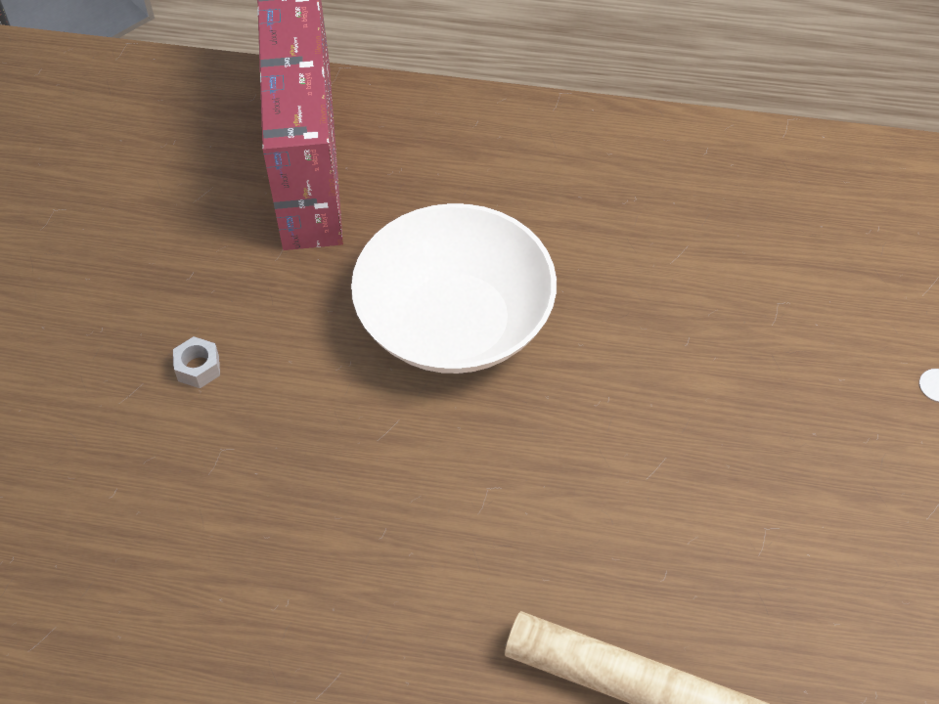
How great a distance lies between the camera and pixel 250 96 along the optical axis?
0.963 meters

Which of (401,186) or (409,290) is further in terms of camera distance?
(401,186)

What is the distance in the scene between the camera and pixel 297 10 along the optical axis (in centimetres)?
86.9

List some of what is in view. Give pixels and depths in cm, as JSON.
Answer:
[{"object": "bowl", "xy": [454, 287], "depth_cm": 86.3}, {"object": "box", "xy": [298, 122], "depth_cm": 81.5}]

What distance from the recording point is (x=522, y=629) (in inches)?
28.07

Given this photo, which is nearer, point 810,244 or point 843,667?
point 843,667

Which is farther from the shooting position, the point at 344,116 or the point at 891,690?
the point at 344,116

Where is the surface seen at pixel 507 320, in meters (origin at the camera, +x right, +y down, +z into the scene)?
(0.023, -0.020, 0.848)

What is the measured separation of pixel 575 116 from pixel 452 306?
0.608 ft

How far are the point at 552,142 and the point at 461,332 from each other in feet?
0.567

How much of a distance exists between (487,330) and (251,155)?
21.9 centimetres

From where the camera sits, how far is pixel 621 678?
69.9 centimetres

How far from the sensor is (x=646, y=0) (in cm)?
195.9

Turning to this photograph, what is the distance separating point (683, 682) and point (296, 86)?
0.417 m

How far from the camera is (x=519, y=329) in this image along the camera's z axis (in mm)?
834

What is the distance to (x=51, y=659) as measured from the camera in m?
0.733

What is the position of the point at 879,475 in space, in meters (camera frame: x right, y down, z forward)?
(0.238, 0.072, 0.790)

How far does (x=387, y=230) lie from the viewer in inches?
33.28
